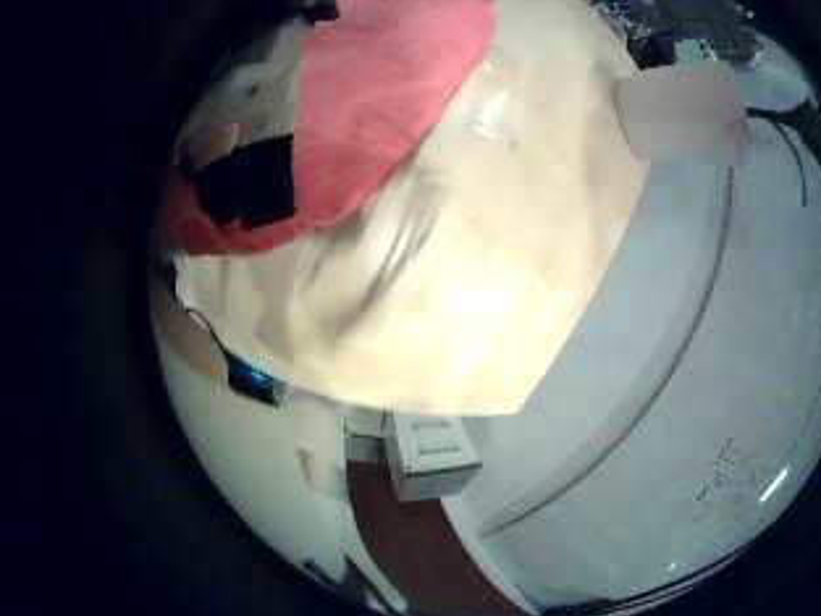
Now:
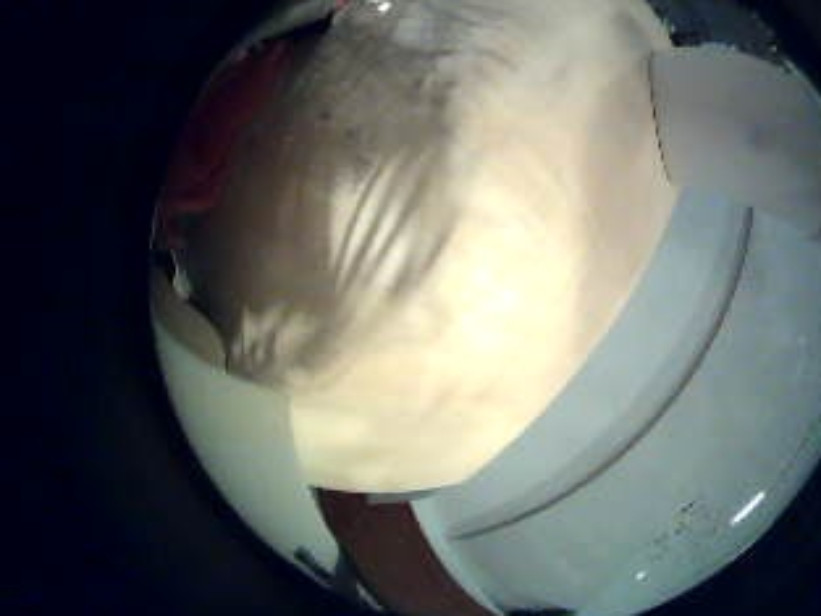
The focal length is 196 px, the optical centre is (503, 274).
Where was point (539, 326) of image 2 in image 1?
[571, 228]
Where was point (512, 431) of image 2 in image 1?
[558, 335]
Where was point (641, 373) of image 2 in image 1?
[653, 330]
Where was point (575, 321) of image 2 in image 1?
[590, 234]
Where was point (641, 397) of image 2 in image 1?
[657, 351]
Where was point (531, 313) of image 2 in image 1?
[567, 218]
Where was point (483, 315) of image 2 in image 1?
[547, 211]
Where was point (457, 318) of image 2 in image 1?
[538, 209]
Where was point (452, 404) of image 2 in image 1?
[529, 274]
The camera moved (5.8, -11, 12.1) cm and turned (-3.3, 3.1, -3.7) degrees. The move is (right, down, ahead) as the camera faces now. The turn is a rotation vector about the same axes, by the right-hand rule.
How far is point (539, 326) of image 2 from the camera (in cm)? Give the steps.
In image 1: (571, 228)
Lens distortion: small
With the camera's turn undone = (571, 228) rotated by (3.3, -3.1, 3.7) degrees = (563, 221)
Disparity in y = 221 - 326 = -105 px
Pixels from centre = 221 - 274 = -53 px
Depth = (focal length * move down - pixels from centre * move ahead) / disparity = (196 * (-11) - (-53) * 12.1) / (-105) = (-2156 - (-641.3)) / (-105) = -1514.7 / (-105) = 14.4 cm
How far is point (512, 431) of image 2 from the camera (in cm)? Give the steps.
In image 1: (558, 335)
Lens distortion: too large to triangulate
Depth ~ 20.9 cm
